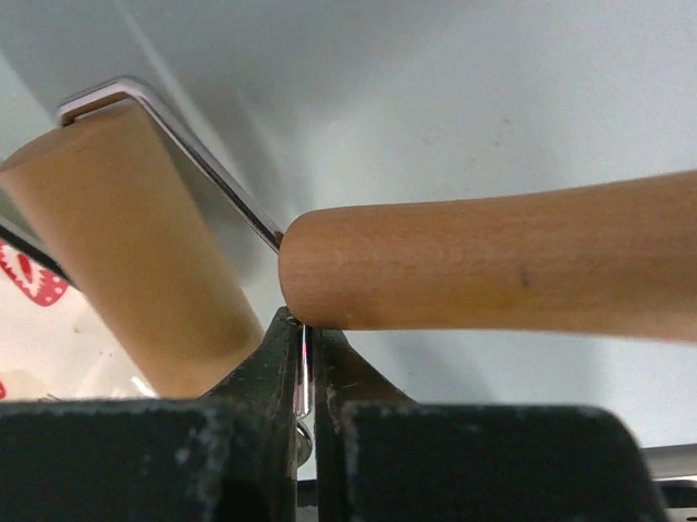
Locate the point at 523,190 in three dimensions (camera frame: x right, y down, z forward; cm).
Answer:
(5.0, -2.0, 13.9)

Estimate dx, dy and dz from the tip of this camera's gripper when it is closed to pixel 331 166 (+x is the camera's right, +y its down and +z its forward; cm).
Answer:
(0.8, -4.6, -1.1)

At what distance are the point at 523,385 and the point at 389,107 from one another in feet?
0.446

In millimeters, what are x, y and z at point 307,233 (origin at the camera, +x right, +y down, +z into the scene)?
(-9, -6, 104)

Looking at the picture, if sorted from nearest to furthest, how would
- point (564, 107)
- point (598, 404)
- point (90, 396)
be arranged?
point (564, 107)
point (598, 404)
point (90, 396)

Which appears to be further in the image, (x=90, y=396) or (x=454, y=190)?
(x=90, y=396)

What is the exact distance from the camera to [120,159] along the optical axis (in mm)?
105

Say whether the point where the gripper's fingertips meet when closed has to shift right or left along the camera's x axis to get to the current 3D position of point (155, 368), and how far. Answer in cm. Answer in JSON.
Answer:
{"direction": "left", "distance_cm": 4.2}

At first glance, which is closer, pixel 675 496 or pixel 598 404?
pixel 598 404

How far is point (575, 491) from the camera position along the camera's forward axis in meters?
0.032

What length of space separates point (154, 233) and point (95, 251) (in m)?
0.015

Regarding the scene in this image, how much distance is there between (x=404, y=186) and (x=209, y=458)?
0.118 meters

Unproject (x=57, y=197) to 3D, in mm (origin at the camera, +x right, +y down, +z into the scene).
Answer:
(-67, -15, 102)

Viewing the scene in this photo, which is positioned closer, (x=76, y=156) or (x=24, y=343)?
(x=76, y=156)

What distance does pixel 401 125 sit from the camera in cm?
12.8

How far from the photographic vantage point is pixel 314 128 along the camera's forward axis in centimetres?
13.0

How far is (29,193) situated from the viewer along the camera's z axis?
0.331 ft

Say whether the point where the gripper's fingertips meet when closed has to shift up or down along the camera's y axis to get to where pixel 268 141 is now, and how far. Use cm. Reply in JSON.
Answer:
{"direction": "up", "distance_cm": 5.2}

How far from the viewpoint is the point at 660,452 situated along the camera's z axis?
229mm

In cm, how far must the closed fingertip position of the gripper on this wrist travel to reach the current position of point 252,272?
3.4

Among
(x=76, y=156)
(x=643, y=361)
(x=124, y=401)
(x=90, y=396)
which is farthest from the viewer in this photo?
(x=90, y=396)

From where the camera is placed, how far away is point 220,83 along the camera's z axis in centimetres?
12.3

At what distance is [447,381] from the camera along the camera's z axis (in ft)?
0.672

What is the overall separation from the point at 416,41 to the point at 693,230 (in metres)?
0.071

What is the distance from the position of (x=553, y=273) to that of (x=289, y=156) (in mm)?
82

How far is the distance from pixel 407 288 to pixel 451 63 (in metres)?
0.060

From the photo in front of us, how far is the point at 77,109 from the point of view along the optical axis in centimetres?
12.4
